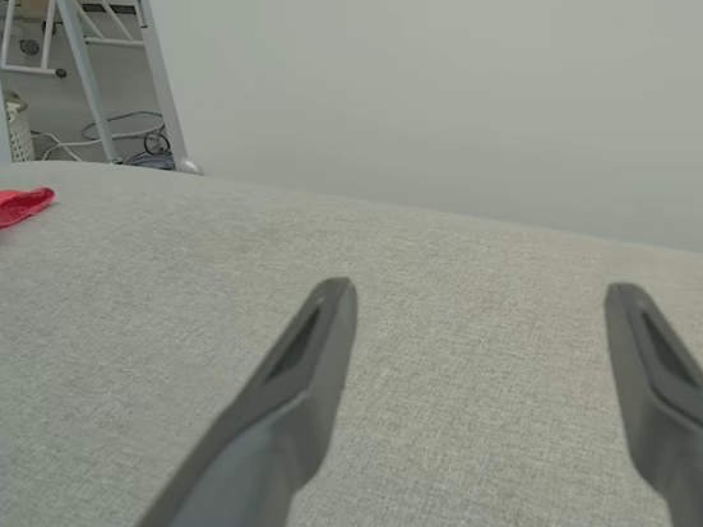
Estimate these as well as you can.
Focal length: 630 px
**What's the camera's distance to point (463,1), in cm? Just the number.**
59.9

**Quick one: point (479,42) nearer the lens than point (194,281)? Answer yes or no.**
No

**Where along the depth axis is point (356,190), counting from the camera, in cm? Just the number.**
79.1

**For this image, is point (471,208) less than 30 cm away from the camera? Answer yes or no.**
No

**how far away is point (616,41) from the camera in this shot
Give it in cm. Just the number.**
54.2

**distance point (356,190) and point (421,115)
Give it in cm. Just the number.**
14.3

